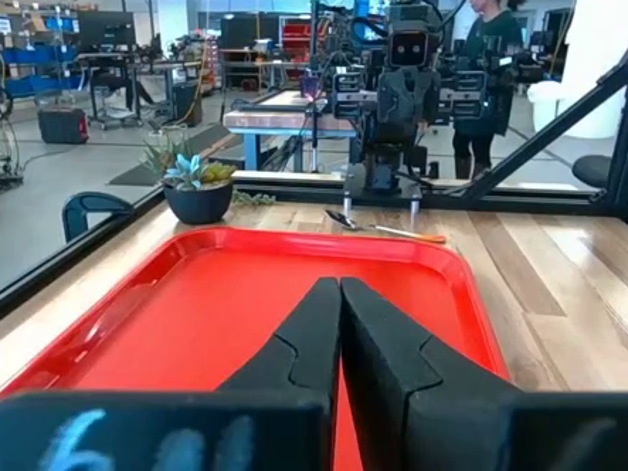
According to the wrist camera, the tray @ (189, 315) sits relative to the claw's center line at 18.4 centimeters down.
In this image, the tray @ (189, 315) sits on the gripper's left.
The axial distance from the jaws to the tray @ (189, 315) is 29.1 centimeters.
